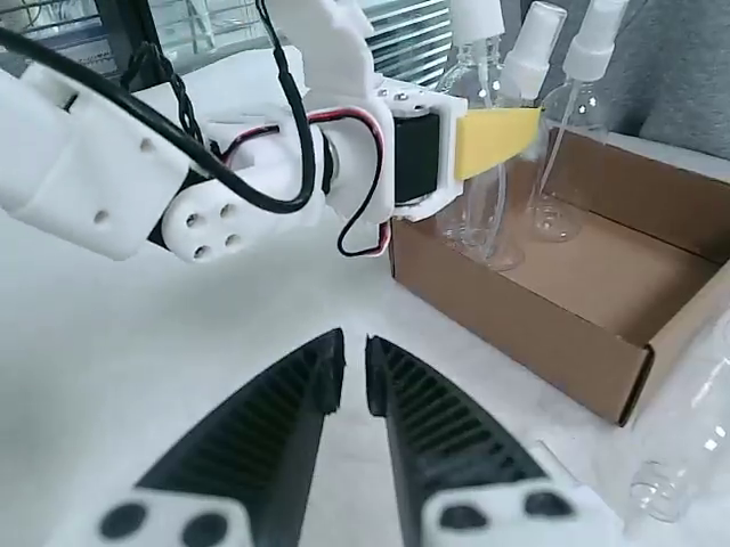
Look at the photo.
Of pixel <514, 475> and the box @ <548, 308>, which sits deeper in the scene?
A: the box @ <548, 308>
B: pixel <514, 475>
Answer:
A
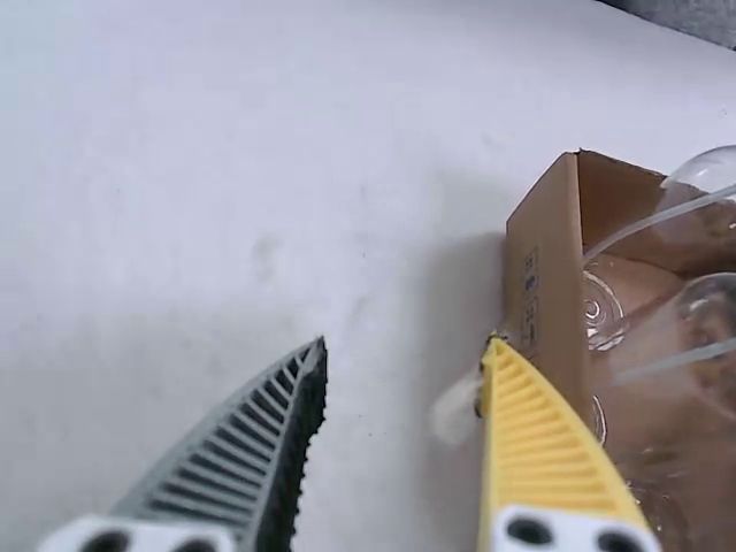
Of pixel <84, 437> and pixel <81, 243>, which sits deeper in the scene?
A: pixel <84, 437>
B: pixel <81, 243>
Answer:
B
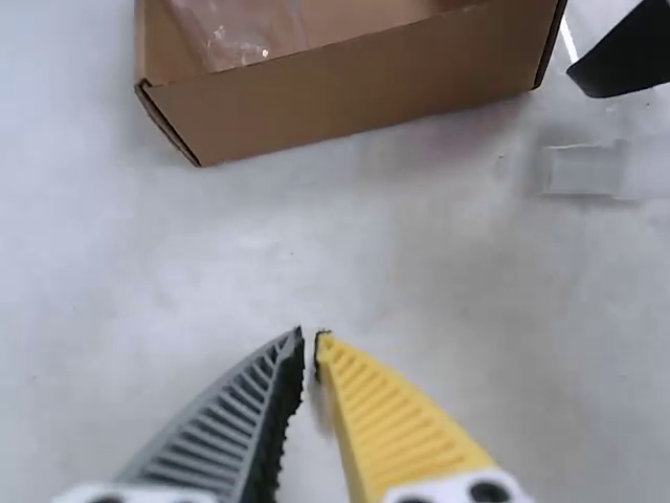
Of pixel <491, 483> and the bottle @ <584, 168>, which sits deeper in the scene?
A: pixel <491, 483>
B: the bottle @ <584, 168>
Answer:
B
